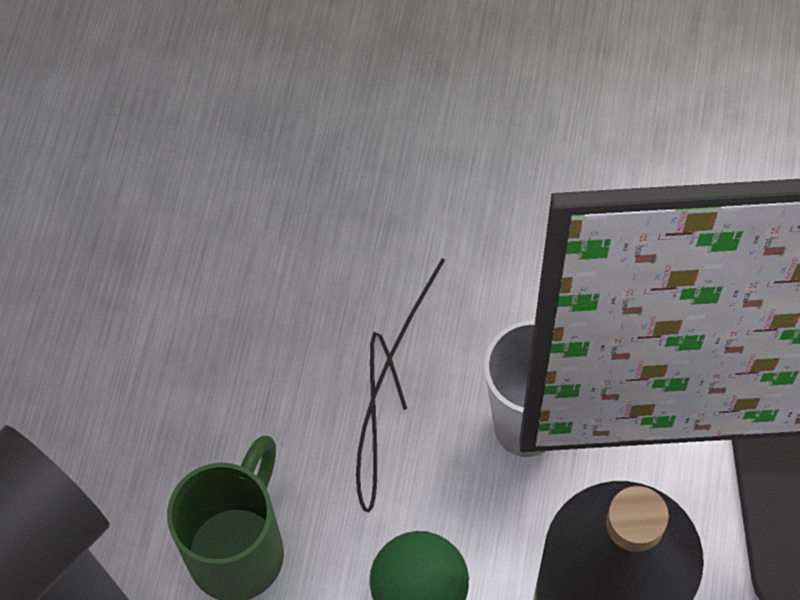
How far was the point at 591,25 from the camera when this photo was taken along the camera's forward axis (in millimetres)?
1368

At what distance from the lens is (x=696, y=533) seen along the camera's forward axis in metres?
0.954

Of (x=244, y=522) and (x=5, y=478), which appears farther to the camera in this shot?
(x=244, y=522)

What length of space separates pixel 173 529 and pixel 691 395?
0.342m

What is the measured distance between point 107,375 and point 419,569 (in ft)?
0.940

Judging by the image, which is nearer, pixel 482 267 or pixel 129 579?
pixel 129 579

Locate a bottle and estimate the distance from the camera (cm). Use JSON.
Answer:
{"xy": [620, 547], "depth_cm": 89.2}

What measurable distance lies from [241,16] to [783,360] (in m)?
0.598

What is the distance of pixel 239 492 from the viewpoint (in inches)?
45.99

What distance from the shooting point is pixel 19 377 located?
1255 mm

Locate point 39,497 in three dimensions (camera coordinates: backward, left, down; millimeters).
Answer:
(-611, 127, 70)

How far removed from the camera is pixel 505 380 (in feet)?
3.929

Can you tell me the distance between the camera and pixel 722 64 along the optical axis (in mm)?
1351

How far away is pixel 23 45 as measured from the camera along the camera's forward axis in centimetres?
137.0

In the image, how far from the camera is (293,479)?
1.219m

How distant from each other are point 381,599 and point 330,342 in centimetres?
21.2

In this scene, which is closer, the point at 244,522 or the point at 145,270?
the point at 244,522

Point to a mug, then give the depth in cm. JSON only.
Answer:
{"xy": [229, 525], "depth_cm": 120.2}

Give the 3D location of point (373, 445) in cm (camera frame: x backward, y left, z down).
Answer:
(-122.5, 1.9, 10.3)
